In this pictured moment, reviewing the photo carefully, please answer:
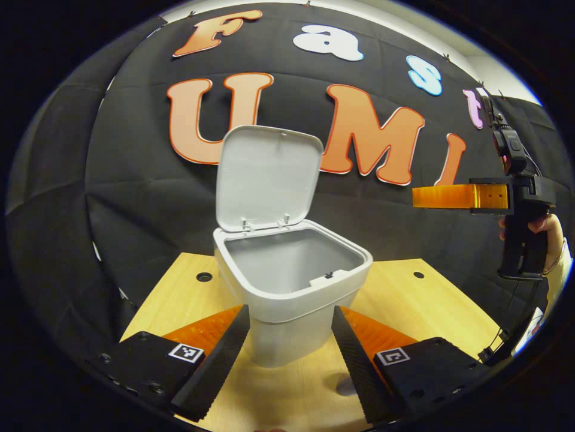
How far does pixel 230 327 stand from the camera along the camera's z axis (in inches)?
4.01

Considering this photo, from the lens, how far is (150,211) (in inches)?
21.45

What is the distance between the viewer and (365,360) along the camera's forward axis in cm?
6.3

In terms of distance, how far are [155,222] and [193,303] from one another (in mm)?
348

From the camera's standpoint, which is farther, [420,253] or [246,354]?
[420,253]

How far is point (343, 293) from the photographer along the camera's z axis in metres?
0.248

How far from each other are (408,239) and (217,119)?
87.8 centimetres

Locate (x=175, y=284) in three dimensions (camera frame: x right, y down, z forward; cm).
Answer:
(-37.8, 25.5, 53.0)

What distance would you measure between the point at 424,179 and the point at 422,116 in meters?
0.280

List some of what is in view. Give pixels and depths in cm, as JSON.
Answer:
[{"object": "pale wooden desktop", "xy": [435, 305], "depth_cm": 45.7}, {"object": "white plastic garbage bin", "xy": [291, 300], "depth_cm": 19.2}]

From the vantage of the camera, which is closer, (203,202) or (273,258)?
(273,258)

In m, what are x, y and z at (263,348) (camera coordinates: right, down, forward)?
(-0.040, 0.242, 0.240)

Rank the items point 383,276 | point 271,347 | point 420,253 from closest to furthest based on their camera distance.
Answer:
point 271,347, point 383,276, point 420,253

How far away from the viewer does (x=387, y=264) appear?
745 millimetres

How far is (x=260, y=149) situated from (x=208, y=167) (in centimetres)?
28.4

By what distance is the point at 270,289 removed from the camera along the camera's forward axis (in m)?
0.472

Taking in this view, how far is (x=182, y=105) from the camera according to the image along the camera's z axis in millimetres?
413

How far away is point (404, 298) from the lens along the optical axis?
1.703 feet
